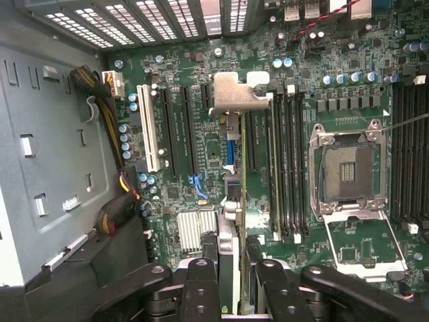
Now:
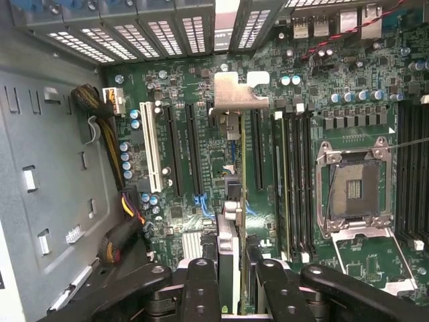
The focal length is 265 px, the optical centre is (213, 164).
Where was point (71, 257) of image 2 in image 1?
[67, 223]
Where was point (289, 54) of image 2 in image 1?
[280, 36]
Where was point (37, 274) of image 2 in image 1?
[33, 231]
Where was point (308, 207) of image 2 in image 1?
[300, 189]
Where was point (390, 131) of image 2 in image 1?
[384, 114]
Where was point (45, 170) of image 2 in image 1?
[44, 141]
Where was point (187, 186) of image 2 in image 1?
[182, 166]
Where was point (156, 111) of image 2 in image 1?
[152, 93]
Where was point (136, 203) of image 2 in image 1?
[134, 182]
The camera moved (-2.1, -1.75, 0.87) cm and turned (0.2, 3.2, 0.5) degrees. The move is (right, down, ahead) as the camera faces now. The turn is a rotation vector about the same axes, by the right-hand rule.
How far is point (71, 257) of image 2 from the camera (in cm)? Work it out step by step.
Match in image 1: (67, 223)
Lens distortion: small
Without the rotation = (67, 223) rotated by (-0.2, -3.2, -0.5) degrees = (47, 227)
Disparity in y = 227 - 257 = -30 px
Pixels from centre = 227 - 164 = 63 px
Depth = (focal length * move down - pixels from centre * move ahead) / disparity = (265 * (-1.75) - 63 * 0.87) / (-30) = (-463.75 - 54.81) / (-30) = -518.56 / (-30) = 17.3 cm
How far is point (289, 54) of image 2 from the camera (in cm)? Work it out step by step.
Match in image 1: (280, 36)
Lens distortion: small
Without the rotation = (280, 36) rotated by (-0.2, -3.2, -0.5) degrees = (263, 38)
Disparity in x = 263 - 289 = -26 px
Pixels from centre = 263 - 213 = 50 px
Depth = (focal length * move right - pixels from centre * move ahead) / disparity = (265 * (-2.1) - 50 * 0.87) / (-26) = (-556.5 - 43.5) / (-26) = -600 / (-26) = 23.1 cm
